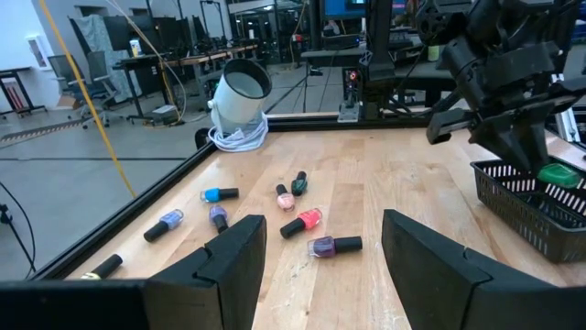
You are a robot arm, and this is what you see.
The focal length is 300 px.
Distance of the purple bottle near 324,247 from the gripper fingertips? Use a full sentence.

From the fingertips, the distance to the purple bottle near 324,247 comes to 244 mm.

Is 500 mm more than the distance from the fingertips to the red bottle near 308,219? Yes or no?

yes

